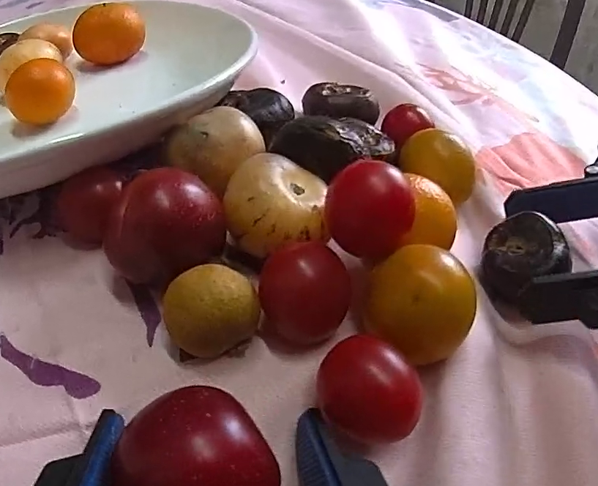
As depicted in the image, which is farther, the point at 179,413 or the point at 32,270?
the point at 32,270

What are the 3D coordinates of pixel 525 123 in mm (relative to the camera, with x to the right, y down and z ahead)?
(168, -91, 293)

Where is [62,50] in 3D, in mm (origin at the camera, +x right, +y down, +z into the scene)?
(-150, -137, 256)

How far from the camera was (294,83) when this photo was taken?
0.28 meters

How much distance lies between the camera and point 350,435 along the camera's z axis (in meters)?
0.11

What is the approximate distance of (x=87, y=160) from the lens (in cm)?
14.8

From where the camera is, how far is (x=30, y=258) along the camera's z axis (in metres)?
0.15

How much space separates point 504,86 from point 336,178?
0.29m

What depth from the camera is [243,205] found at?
5.72 inches

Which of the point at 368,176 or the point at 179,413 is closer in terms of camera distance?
the point at 179,413

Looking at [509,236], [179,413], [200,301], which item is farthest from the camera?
[509,236]

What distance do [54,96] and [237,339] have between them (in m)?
0.15

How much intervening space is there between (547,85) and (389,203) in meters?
0.34

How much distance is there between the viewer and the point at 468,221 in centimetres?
19.3

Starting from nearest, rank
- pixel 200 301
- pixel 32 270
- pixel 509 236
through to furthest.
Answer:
pixel 200 301
pixel 32 270
pixel 509 236

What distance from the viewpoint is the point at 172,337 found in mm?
126

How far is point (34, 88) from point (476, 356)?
222mm

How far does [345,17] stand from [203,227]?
0.32m

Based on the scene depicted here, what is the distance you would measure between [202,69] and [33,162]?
0.439 feet

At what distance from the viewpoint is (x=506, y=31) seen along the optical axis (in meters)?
0.83

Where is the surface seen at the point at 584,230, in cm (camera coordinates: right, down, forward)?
(15.7, -1.3, 21.1)

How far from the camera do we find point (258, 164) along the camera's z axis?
0.15m
